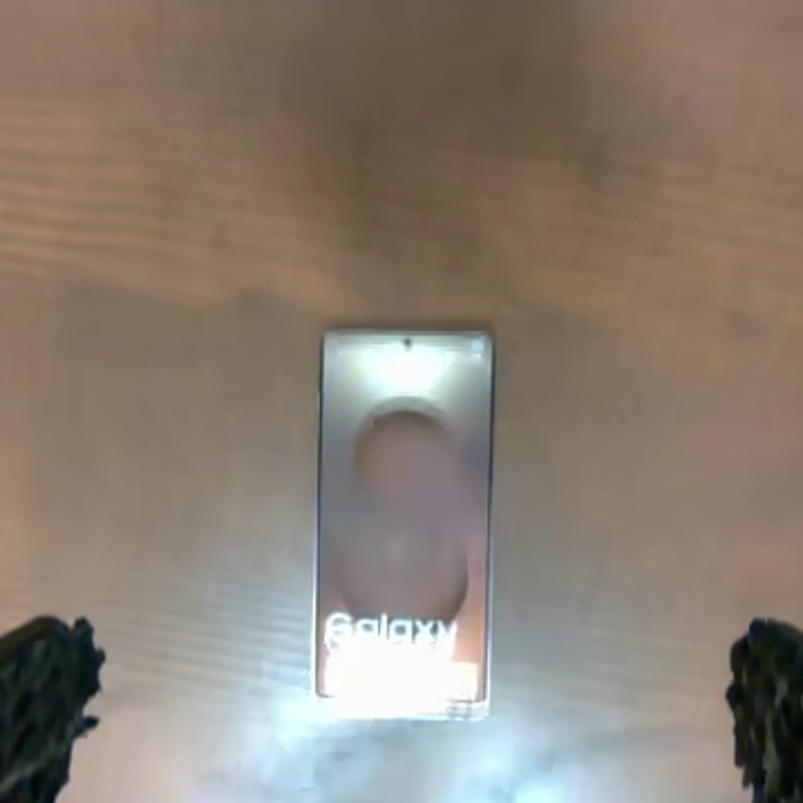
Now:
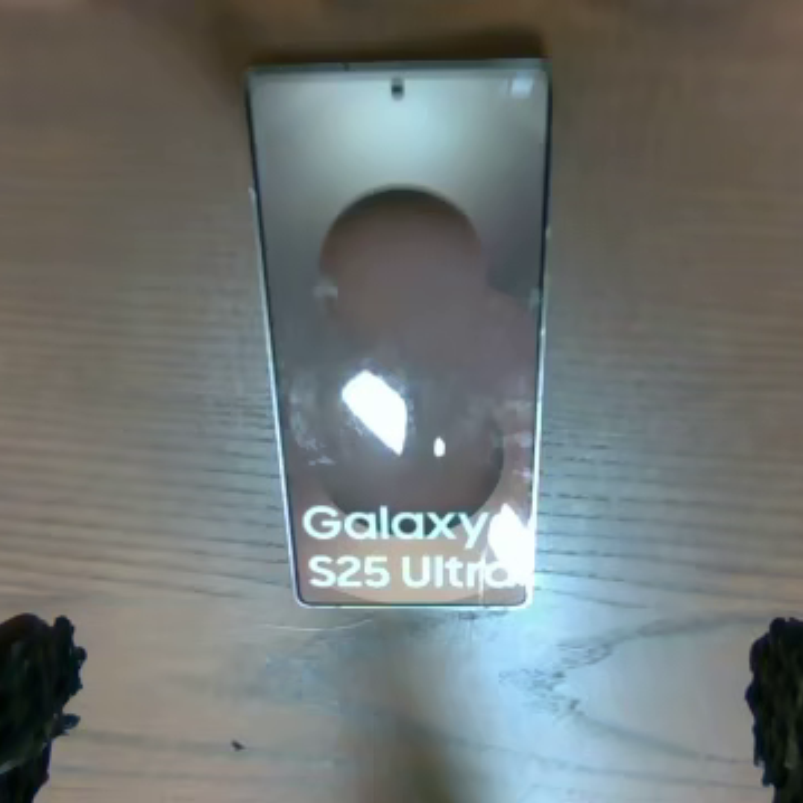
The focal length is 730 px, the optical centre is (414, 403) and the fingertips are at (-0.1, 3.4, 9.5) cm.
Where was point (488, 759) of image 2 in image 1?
out of view
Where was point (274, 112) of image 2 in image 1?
[335, 356]
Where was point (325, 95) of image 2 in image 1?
[365, 347]
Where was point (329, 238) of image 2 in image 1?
[361, 437]
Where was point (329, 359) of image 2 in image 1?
[354, 510]
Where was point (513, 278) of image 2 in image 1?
[472, 463]
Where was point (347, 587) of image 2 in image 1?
[353, 681]
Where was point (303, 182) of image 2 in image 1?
[348, 399]
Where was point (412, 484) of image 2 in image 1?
[405, 599]
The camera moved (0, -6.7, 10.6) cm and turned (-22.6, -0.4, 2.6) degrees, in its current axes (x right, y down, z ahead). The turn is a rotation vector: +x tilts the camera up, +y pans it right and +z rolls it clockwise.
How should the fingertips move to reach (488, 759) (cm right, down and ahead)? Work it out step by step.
Same point in image 1: out of view, so can't triangulate
Estimated depth ≈ 28.0 cm
Right of the camera ≈ 2.9 cm
Down from the camera ≈ 13.8 cm
From the fingertips = (right, down, depth) - fingertips = (2.9, 13.8, 28.0) - (-0.1, 3.4, 9.5) = (3.0, 10.4, 18.5) cm
Would closing now pinch that exact spot? no
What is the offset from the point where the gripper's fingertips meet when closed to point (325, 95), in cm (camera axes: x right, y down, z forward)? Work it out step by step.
Same point in image 1: (365, 347)
Lens distortion: too large to triangulate
Estimated depth ≈ 18.2 cm
Right of the camera = (x - centre x) · depth / focal length = (325 - 414) · 18.2 / 730 = -2.2 cm
Down from the camera = (y - centre y) · depth / focal length = (95 - 403) · 18.2 / 730 = -7.7 cm
From the fingertips = (right, down, depth) - fingertips = (-2.2, -7.7, 18.2) - (-0.1, 3.4, 9.5) = (-2.1, -11.1, 8.7) cm
Would closing now pinch that exact spot? no
